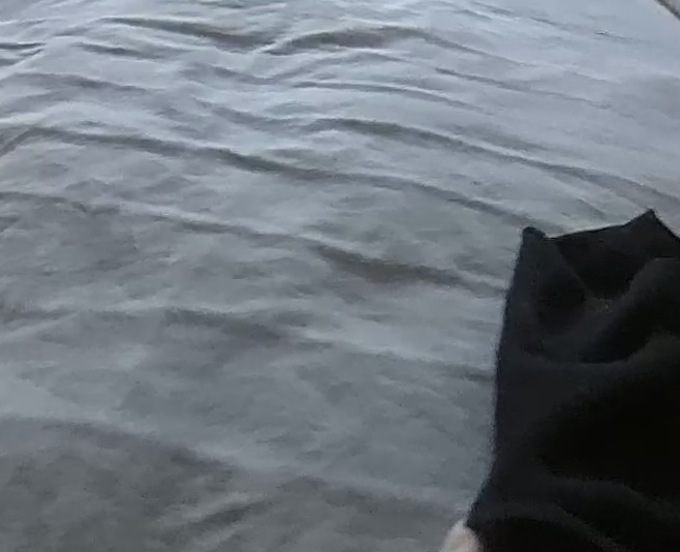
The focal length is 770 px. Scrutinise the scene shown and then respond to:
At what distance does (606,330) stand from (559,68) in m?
0.359

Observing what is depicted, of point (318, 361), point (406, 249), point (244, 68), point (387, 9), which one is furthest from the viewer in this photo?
point (387, 9)

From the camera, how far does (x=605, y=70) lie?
57.4cm

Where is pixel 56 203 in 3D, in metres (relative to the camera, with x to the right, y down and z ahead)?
(-0.109, -0.031, 0.286)

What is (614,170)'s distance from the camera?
410 mm

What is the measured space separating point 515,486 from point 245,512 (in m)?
0.069

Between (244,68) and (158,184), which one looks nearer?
(158,184)

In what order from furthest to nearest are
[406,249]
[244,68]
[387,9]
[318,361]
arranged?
[387,9]
[244,68]
[406,249]
[318,361]

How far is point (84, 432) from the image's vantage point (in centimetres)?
19.7

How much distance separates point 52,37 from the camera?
1.439ft

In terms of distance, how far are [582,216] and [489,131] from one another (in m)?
0.084

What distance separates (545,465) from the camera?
0.641 feet

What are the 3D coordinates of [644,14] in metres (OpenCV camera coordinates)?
(0.357, -0.318, 0.825)

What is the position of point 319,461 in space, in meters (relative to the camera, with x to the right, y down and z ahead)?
(-0.005, 0.050, 0.205)

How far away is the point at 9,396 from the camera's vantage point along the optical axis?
203 mm

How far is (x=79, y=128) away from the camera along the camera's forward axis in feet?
1.112

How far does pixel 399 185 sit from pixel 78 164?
139 mm

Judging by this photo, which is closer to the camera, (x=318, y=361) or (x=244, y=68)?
(x=318, y=361)

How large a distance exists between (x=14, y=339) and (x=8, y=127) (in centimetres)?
15.3

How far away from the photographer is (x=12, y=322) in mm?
229

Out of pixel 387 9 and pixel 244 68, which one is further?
pixel 387 9

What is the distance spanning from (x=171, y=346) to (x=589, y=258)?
0.176m

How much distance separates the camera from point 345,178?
339mm
